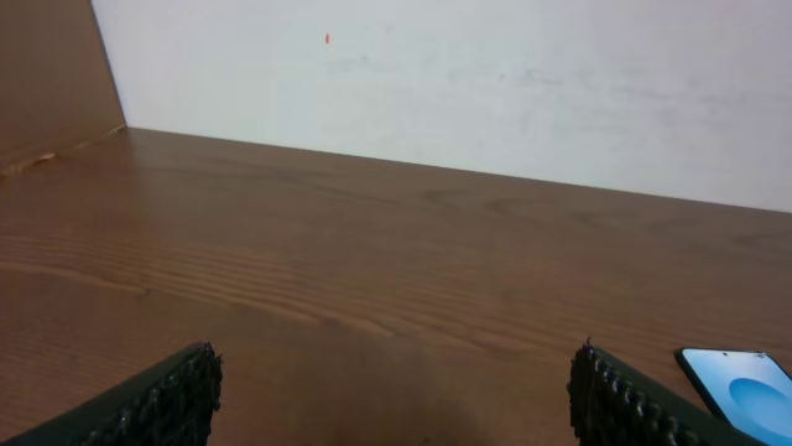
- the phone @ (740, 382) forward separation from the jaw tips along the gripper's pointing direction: 14.4 centimetres
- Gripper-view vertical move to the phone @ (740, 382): down
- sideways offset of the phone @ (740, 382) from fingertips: right 25.5 centimetres
